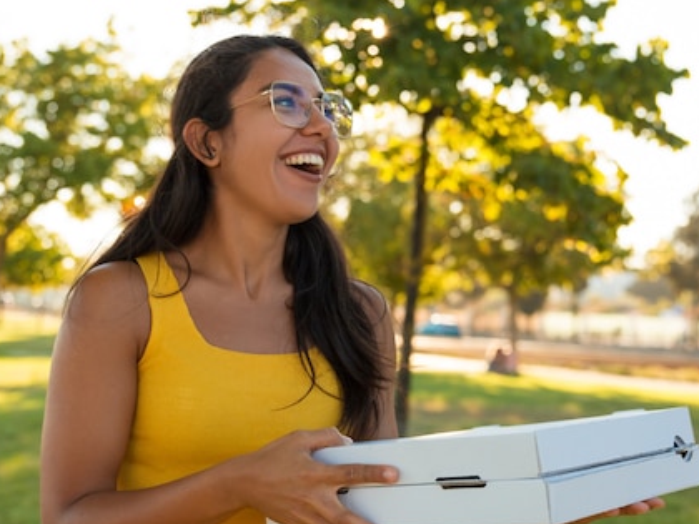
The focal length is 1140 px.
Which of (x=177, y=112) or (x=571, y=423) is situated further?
(x=177, y=112)

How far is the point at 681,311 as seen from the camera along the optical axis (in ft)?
202

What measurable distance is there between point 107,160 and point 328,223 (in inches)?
1143

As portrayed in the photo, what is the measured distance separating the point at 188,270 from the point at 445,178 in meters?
7.33

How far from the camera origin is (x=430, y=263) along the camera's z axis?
984 centimetres

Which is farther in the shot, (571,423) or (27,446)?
(27,446)

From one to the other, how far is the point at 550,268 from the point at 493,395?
8727mm

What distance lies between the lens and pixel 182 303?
1.76 meters

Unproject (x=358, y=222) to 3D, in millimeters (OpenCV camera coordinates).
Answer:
(146, -638, 18147)

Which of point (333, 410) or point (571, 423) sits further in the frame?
point (333, 410)

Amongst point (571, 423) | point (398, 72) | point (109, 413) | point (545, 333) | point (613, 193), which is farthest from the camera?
point (545, 333)

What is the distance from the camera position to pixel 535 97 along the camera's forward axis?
782cm

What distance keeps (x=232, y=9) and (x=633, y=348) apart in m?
44.9

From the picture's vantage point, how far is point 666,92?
7.70 m

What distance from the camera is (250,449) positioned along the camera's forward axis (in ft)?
5.67

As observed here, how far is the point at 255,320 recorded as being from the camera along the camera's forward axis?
73.8 inches

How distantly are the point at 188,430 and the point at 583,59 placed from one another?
6634 millimetres

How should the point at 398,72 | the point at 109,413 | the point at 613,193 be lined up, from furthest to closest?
the point at 613,193
the point at 398,72
the point at 109,413

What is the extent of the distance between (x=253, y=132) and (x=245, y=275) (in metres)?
0.25

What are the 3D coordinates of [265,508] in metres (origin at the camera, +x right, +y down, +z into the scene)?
(-0.11, 0.31, 1.44)

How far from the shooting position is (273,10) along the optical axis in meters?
7.23

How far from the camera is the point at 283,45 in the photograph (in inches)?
78.9

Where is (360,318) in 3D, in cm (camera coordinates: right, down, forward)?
(2, 10, 206)
